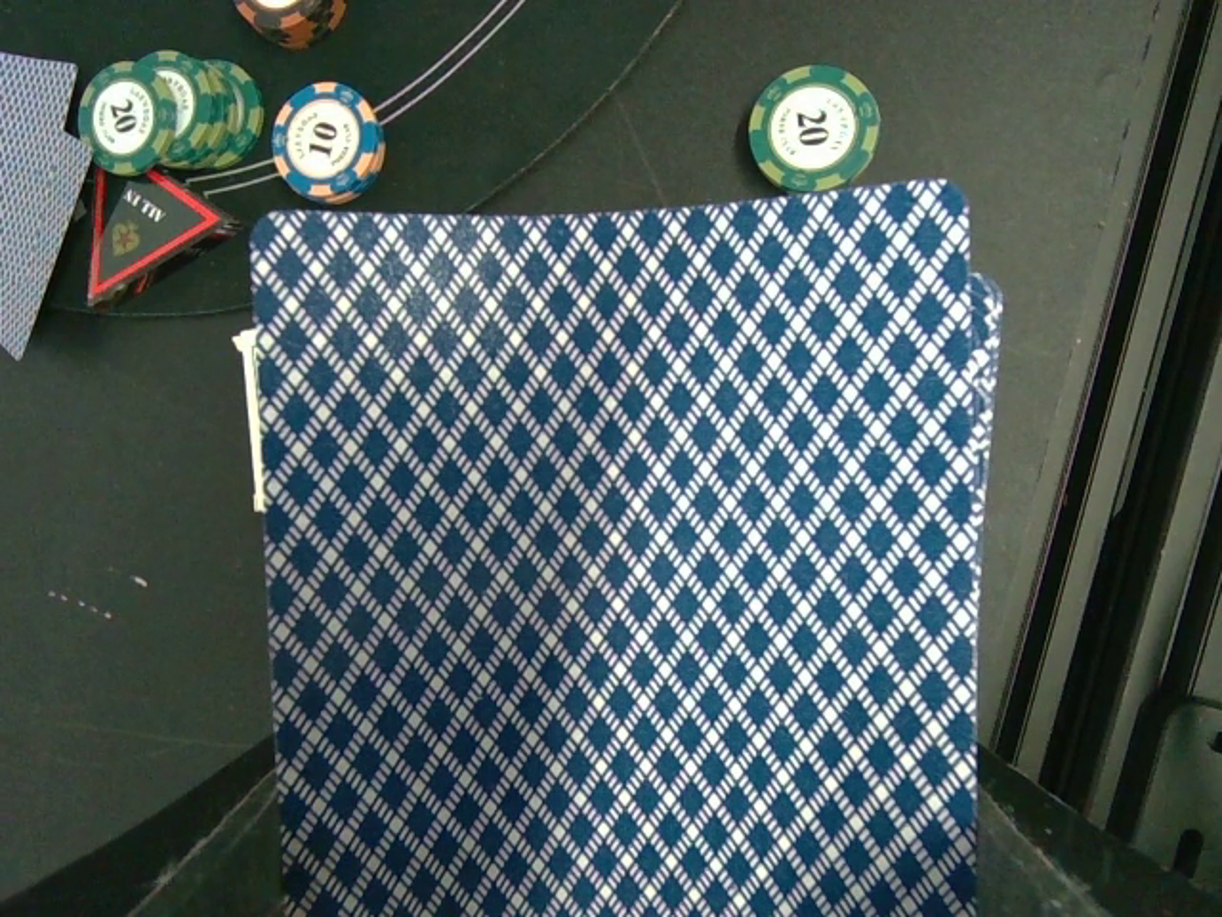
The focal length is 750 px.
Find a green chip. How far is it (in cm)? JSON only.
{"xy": [812, 128], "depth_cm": 23.6}
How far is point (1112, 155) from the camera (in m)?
0.23
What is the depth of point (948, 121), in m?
0.24
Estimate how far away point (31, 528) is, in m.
0.30
